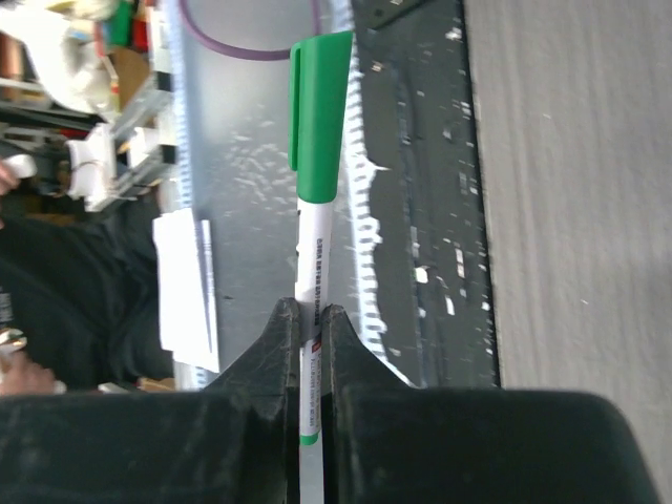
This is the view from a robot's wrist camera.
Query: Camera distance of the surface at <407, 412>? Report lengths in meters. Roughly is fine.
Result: 0.03 m.
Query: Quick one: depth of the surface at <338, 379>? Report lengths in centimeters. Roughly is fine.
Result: 8 cm.
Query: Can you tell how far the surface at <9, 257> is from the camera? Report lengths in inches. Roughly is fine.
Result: 34 in.
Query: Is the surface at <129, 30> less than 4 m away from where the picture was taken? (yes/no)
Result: Yes.
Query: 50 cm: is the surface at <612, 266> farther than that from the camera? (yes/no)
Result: No.
